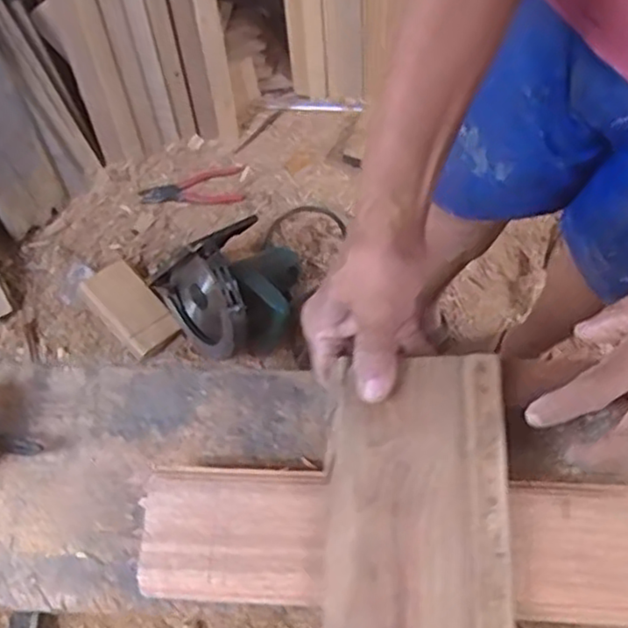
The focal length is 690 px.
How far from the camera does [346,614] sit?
16.93 inches

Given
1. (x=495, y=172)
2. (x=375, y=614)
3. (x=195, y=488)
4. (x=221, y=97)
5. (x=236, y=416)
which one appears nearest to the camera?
(x=375, y=614)

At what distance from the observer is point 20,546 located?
0.50 m

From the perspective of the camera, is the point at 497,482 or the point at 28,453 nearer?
the point at 497,482

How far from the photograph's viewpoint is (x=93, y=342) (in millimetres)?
1186

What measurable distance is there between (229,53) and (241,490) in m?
1.08

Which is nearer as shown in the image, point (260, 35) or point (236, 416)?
point (236, 416)

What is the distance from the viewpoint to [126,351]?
46.47 inches

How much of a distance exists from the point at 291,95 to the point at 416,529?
45.18 inches

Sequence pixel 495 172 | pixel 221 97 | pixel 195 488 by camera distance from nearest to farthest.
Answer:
pixel 195 488, pixel 495 172, pixel 221 97

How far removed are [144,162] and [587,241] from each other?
0.89 metres

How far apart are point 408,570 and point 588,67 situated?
418 millimetres

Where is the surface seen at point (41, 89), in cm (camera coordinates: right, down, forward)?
(-47.7, -39.1, 123.1)

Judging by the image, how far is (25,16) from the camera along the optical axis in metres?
1.21

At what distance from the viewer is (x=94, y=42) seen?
1.24 m

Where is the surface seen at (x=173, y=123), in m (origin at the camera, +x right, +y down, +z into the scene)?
(-0.265, -0.359, 1.326)

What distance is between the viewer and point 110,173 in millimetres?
1312

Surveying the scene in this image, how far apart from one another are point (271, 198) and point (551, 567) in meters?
0.97

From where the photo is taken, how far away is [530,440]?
19.72 inches

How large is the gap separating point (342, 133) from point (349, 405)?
3.118 ft

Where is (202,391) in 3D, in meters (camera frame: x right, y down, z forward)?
(-0.087, 0.062, 0.541)

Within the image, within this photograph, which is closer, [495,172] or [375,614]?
[375,614]

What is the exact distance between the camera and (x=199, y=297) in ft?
3.63
